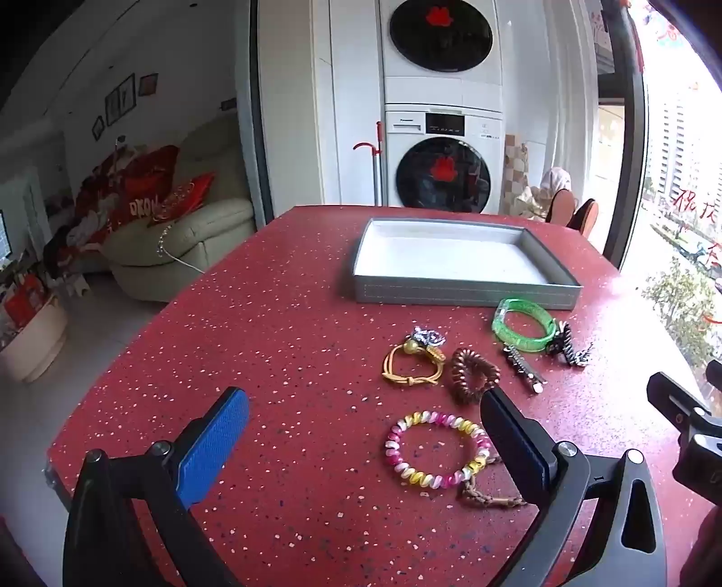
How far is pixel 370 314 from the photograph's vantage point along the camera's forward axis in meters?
0.307

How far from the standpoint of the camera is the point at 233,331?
293 mm

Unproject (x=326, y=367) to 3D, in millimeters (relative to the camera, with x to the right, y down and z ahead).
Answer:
(-34, 53, 245)

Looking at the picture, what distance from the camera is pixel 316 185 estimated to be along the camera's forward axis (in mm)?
1147

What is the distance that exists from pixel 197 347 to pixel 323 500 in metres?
0.220

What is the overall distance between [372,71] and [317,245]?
119.7 centimetres

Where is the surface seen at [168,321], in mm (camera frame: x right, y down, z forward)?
(-270, 17, 316)

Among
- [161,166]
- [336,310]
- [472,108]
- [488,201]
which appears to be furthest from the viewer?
[161,166]

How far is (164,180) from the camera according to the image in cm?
158.8

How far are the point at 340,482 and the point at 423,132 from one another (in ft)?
4.650

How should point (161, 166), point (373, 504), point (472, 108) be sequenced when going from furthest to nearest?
point (161, 166) → point (472, 108) → point (373, 504)

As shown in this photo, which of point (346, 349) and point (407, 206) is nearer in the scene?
point (346, 349)

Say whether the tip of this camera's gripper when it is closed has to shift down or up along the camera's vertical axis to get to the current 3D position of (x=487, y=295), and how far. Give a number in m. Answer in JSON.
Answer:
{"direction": "up", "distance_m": 0.050}

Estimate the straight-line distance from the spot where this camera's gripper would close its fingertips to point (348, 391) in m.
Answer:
0.100

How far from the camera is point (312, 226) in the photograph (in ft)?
1.839

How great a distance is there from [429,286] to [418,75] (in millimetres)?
1295

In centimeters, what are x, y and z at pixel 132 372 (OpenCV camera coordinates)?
(-27.4, 7.5, 23.8)

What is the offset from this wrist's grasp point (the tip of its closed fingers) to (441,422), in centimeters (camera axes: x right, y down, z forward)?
(5.8, 4.9, 5.8)

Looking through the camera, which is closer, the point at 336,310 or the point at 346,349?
the point at 346,349

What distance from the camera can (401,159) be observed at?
1.250 meters

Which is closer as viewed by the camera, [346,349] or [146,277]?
[346,349]

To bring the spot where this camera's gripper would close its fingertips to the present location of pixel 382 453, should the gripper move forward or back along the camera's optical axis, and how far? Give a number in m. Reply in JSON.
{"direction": "forward", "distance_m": 0.045}

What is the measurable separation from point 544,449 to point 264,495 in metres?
0.170

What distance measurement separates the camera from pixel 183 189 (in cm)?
125.0

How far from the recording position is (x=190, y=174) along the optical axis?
4.575 ft

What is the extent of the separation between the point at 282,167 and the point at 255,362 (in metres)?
1.137

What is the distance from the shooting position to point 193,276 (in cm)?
101.3
